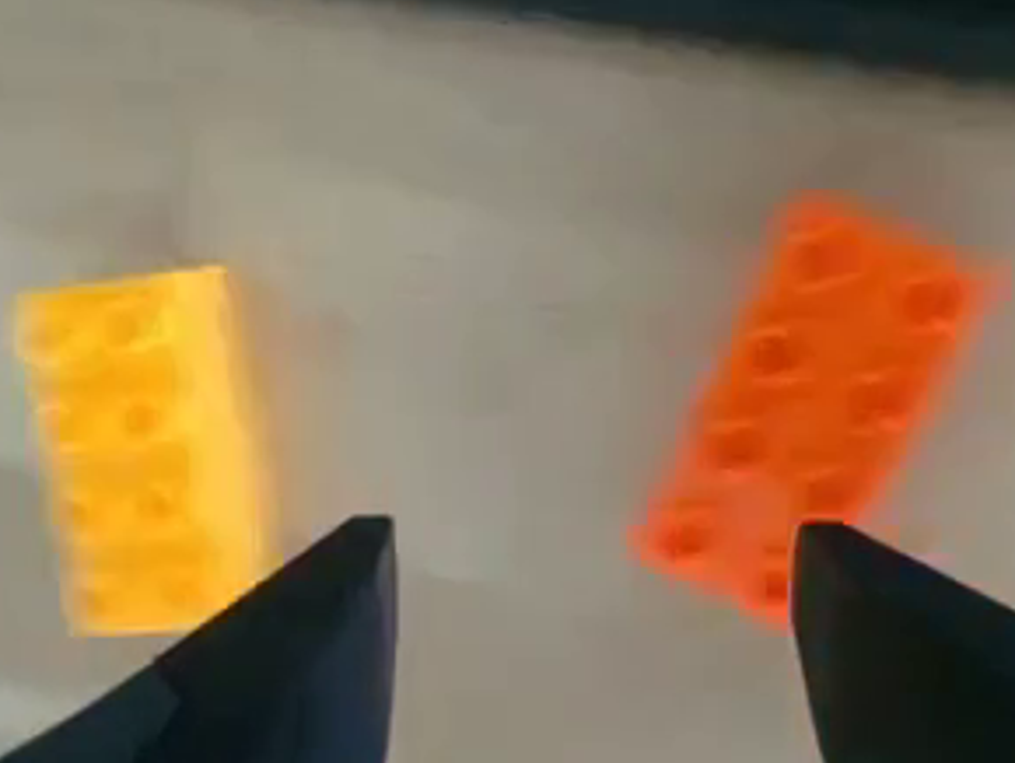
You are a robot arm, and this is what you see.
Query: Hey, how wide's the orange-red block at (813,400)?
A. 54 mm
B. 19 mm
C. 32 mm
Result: C.
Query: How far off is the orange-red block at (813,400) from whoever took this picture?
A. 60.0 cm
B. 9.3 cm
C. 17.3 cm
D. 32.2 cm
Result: C.
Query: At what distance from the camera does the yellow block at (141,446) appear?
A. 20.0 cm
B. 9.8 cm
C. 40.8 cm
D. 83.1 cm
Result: A.
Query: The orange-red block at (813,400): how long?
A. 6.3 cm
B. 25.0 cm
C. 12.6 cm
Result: A.
